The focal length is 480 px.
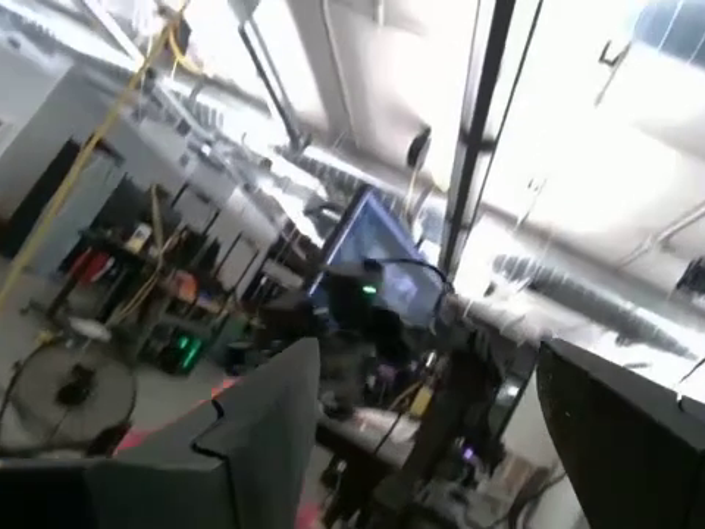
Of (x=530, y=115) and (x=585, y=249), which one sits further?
(x=585, y=249)

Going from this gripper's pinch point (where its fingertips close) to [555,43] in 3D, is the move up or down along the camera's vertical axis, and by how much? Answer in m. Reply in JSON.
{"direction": "up", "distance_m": 1.160}

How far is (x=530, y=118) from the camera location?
299.9cm

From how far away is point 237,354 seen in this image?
54.0 centimetres

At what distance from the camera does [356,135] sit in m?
4.296

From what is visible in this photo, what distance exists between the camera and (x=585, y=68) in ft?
8.050

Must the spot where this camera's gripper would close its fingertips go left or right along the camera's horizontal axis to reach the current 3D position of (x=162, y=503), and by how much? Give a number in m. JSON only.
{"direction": "left", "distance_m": 0.035}

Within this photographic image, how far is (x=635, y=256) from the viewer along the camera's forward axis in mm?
3872

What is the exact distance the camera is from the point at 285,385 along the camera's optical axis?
0.268 feet

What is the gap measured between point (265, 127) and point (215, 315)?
200.5cm

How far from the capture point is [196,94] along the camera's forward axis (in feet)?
15.588

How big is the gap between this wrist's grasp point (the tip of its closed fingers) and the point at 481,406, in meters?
0.715

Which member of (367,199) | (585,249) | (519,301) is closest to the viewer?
(367,199)

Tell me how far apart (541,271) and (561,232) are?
0.414m

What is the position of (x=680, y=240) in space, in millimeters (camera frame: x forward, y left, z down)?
(3429, -2477, -183)

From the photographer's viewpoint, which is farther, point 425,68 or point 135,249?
point 135,249

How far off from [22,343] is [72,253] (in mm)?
1722

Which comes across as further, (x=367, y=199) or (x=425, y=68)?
(x=425, y=68)

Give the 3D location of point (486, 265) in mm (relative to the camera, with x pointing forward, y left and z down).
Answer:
(4695, -1347, 8)

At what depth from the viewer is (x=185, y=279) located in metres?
4.820

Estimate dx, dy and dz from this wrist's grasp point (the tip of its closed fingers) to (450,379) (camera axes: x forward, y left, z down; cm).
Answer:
(66.2, -14.4, 16.9)

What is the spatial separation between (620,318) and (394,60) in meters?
3.009

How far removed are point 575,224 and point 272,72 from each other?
2.759 meters

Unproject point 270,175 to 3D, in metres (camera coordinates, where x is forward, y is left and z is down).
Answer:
(5.236, 0.876, -0.963)

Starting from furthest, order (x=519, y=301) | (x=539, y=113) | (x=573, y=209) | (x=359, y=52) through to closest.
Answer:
(x=519, y=301)
(x=573, y=209)
(x=359, y=52)
(x=539, y=113)

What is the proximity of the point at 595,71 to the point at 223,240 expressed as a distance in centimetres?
391.4

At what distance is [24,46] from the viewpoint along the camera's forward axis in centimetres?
538.3
